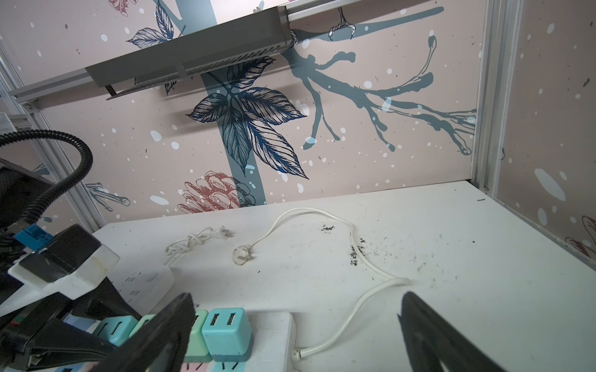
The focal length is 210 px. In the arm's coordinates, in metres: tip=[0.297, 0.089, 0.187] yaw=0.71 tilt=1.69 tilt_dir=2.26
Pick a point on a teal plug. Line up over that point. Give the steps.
Teal plug: pixel (226, 329)
Where the gripper would land: below the image
Gap right in the image ≈ -0.087 m
Gap up in the image ≈ 0.075 m
Image right, in the arm's axes = (cos(yaw), sin(yaw)) = (cos(0.71), sin(0.71)) = (0.758, 0.652)
Image up, in the arm's axes = (-sin(yaw), cos(yaw)) = (-0.652, 0.758)
Move = gap right × image right + gap up × image up = -0.087 × (0.758, 0.652) + 0.075 × (-0.652, 0.758) = (-0.115, 0.000) m
Target = tip + move = (0.297, 0.089) + (-0.115, 0.000) = (0.182, 0.089) m
Length of the move = √((-0.115)² + 0.000²) = 0.115 m
Lined up before moving (within 0.02 m)? 0.115 ≥ 0.02, so no
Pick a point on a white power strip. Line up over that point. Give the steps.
White power strip: pixel (274, 326)
Where the gripper would land: below the image
Gap right in the image ≈ -0.053 m
Gap up in the image ≈ 0.106 m
Image right, in the arm's axes = (cos(yaw), sin(yaw)) = (cos(0.71), sin(0.71)) = (0.758, 0.652)
Image up, in the arm's axes = (-sin(yaw), cos(yaw)) = (-0.652, 0.758)
Move = gap right × image right + gap up × image up = -0.053 × (0.758, 0.652) + 0.106 × (-0.652, 0.758) = (-0.109, 0.046) m
Target = tip + move = (0.297, 0.089) + (-0.109, 0.046) = (0.188, 0.135) m
Length of the move = √((-0.109)² + 0.046²) = 0.118 m
Lined up before moving (within 0.02 m)? 0.118 ≥ 0.02, so no
